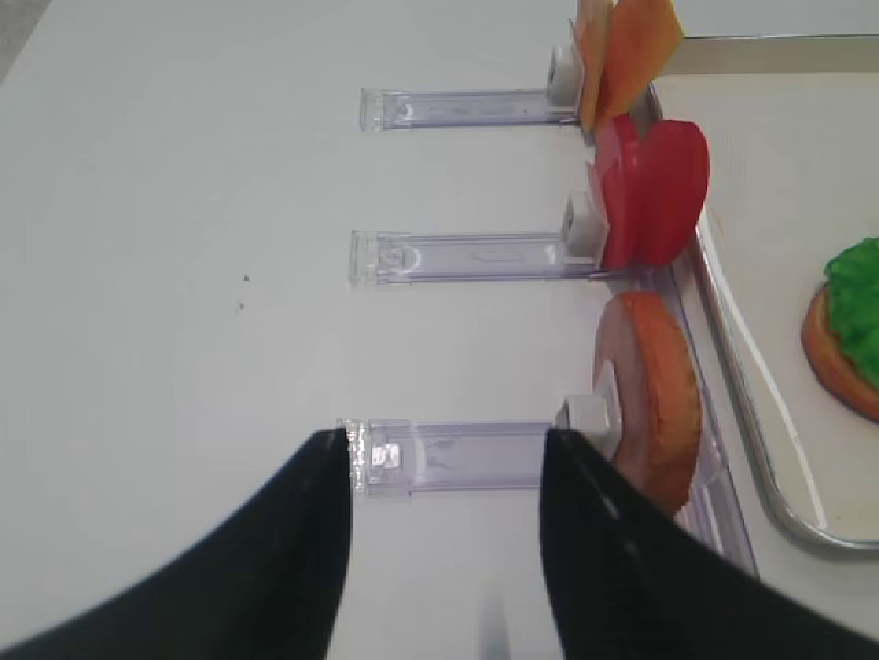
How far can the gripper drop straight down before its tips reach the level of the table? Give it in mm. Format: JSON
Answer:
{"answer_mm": 198}
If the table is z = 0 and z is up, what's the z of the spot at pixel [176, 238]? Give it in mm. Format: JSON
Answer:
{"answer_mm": 0}
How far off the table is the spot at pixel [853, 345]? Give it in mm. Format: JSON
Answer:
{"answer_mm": 21}
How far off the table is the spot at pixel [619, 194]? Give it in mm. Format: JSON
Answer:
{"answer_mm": 65}
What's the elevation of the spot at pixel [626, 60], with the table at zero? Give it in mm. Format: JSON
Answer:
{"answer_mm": 58}
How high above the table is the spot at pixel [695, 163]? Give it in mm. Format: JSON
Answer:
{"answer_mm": 82}
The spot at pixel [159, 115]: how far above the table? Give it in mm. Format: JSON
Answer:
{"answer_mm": 0}
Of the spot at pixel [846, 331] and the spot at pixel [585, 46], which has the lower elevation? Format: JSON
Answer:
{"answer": "spot at pixel [846, 331]"}
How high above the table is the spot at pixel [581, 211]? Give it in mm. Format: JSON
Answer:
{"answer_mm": 42}
